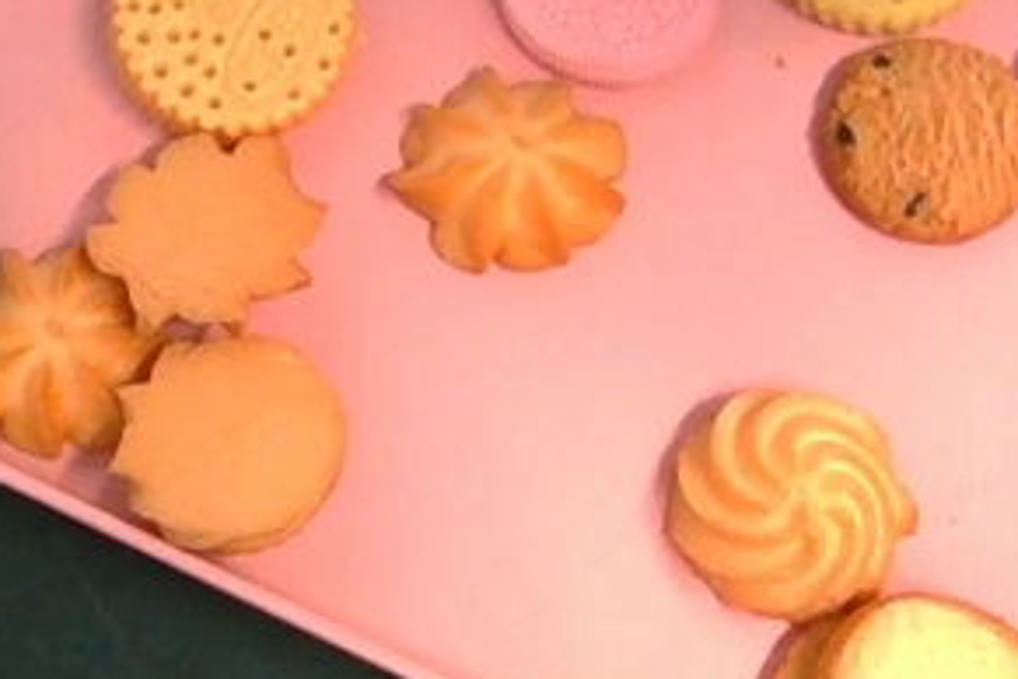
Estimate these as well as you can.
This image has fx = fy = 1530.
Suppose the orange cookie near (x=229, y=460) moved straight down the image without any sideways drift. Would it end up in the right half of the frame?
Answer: no
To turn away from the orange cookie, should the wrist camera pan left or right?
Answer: right
